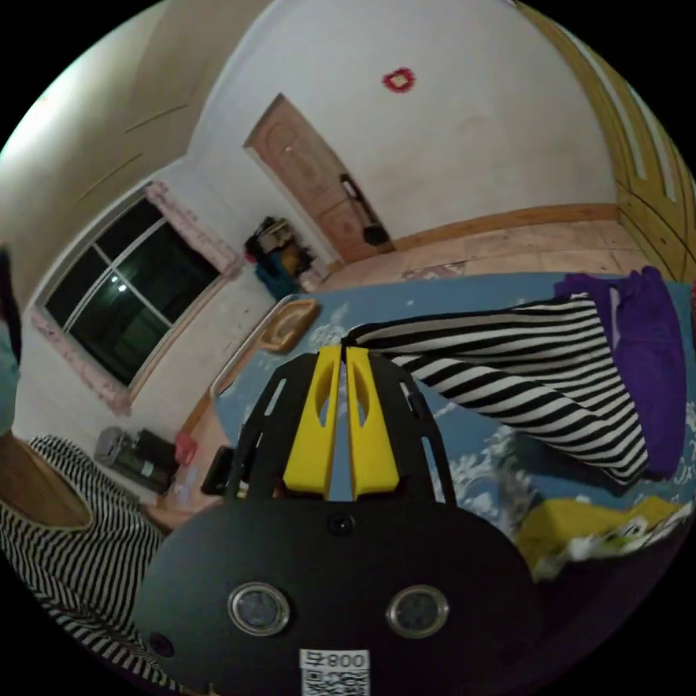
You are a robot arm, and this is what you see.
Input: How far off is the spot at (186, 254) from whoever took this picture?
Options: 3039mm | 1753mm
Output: 3039mm
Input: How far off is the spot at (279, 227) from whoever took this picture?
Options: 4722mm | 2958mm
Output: 2958mm
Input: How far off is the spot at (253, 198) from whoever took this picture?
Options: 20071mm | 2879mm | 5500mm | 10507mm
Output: 2879mm
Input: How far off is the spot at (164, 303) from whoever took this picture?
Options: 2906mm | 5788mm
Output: 2906mm
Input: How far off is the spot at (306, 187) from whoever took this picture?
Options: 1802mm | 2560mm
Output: 2560mm
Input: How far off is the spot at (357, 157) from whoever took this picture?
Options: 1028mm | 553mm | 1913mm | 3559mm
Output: 1913mm
